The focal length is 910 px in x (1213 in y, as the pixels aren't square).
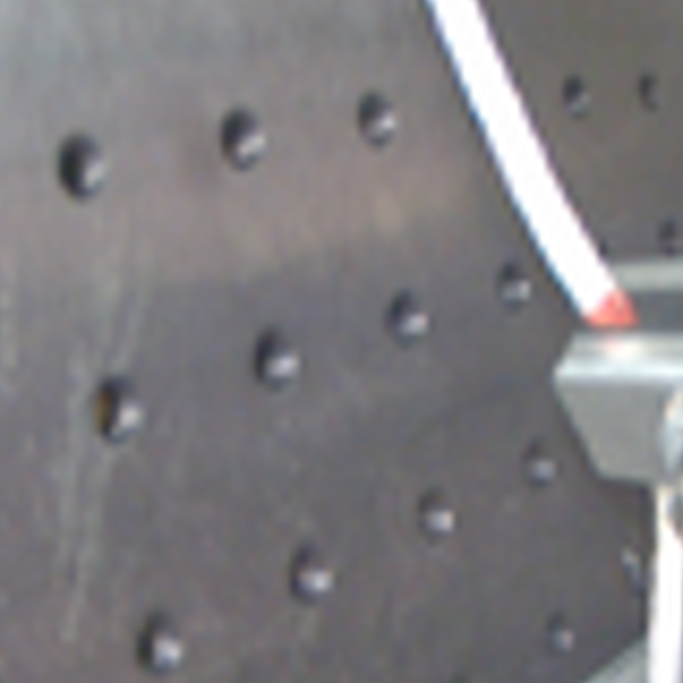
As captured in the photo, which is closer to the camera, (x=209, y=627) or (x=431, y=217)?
(x=209, y=627)

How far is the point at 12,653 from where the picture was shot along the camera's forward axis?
0.111m

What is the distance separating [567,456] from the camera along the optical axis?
0.542ft

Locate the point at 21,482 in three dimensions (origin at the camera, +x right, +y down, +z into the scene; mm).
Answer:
(-42, 13, 113)

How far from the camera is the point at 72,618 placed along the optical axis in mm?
115

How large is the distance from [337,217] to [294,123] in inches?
0.51

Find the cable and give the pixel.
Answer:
(490, 81)

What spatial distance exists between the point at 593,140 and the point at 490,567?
0.067m

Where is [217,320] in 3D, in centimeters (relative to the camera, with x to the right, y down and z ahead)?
(-1.8, -0.2, 12.9)

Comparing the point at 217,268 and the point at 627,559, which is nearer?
the point at 217,268

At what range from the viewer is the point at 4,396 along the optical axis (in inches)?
4.41

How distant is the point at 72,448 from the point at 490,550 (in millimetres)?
74

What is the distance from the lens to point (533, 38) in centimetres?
16.6

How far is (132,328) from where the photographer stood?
0.122m

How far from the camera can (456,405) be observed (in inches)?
5.96

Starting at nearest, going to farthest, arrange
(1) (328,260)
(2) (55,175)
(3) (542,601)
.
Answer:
(2) (55,175) < (1) (328,260) < (3) (542,601)

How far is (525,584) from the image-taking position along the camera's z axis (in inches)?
6.23

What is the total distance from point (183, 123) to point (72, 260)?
0.022 metres
